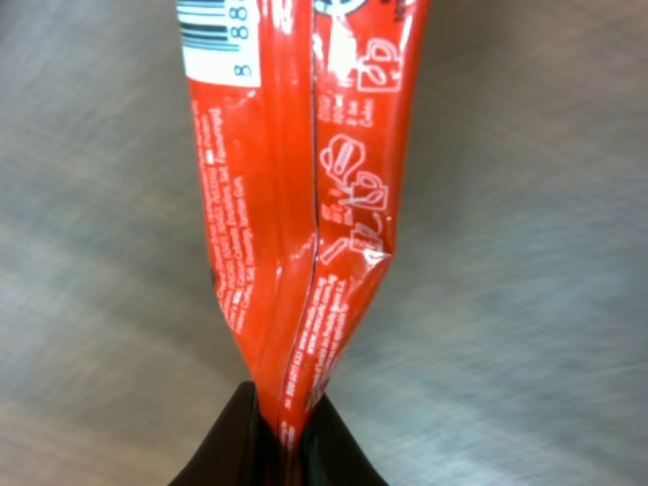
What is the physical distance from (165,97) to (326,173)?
0.04 m

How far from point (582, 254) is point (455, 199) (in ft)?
0.10

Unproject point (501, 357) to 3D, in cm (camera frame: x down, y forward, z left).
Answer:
(2.6, 10.3, -4.0)

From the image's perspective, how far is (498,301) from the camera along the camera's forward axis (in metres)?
0.10

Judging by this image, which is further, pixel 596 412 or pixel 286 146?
pixel 596 412

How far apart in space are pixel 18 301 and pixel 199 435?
0.05 meters

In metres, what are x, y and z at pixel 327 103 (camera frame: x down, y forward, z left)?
(-0.020, 0.063, 0.000)

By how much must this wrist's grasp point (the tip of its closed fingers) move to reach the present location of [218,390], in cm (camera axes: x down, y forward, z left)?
(0.0, 0.8, 1.5)

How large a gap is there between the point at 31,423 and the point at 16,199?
5.8 cm

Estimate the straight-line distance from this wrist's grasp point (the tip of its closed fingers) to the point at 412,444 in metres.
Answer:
0.04

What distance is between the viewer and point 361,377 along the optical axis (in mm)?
103

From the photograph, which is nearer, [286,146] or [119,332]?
[286,146]

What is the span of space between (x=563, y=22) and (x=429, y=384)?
78 millimetres

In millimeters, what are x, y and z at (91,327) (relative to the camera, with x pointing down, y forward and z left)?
(19, 95, 53)

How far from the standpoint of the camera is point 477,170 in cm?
8.9

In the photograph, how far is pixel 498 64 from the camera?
0.08 meters

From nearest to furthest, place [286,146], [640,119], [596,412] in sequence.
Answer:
[286,146] < [640,119] < [596,412]

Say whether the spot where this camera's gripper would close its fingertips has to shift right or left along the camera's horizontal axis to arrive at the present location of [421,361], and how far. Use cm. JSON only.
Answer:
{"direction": "right", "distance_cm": 3.2}

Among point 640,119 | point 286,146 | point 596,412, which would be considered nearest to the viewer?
point 286,146

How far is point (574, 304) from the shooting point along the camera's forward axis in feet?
0.33

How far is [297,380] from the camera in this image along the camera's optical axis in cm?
7.3

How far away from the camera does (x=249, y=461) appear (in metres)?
0.06

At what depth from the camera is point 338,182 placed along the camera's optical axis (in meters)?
0.07

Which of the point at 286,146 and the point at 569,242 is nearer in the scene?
the point at 286,146

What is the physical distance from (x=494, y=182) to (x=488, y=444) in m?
0.06

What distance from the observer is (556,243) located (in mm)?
95

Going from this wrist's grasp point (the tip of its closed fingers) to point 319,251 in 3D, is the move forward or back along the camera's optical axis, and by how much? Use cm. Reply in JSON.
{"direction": "back", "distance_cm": 2.5}
